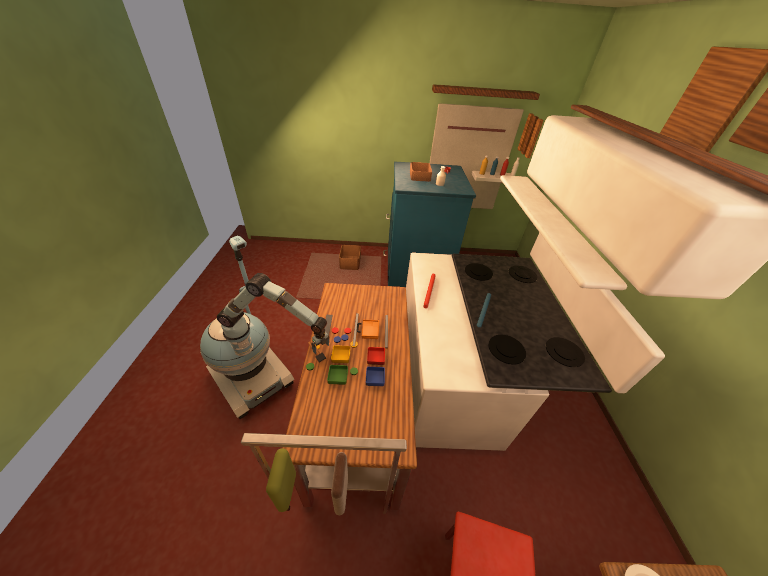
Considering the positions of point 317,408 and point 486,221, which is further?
point 486,221

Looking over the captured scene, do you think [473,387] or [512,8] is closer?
[473,387]

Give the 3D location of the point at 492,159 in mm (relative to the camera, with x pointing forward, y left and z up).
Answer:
(3841, -1387, 1643)

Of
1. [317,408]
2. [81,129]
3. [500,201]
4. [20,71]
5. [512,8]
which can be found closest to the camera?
[317,408]

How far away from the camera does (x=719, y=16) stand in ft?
6.616

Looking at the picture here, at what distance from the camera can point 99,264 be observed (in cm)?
289.8

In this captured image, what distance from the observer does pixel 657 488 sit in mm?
2274

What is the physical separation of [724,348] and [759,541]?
105.4 cm

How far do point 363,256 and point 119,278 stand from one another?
9.311 feet

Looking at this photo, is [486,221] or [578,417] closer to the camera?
[578,417]

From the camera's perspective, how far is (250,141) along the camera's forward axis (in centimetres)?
379.0

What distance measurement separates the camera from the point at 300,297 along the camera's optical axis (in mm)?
3767

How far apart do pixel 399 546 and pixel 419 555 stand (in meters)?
0.138

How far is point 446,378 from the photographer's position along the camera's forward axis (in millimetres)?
1975

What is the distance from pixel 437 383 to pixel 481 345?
46.2cm

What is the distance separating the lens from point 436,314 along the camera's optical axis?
2418 mm

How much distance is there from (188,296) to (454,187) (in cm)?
338.5

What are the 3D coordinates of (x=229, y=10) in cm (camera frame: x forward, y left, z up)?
(299.5, 154.0, 276.6)

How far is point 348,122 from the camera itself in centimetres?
363.3

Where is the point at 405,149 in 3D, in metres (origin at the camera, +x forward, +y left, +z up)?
(3.825, -0.274, 1.763)

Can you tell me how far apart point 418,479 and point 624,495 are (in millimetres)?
1592

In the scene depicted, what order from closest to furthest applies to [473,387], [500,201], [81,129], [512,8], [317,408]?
[317,408], [473,387], [81,129], [512,8], [500,201]

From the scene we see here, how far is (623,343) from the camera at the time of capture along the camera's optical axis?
1.858m
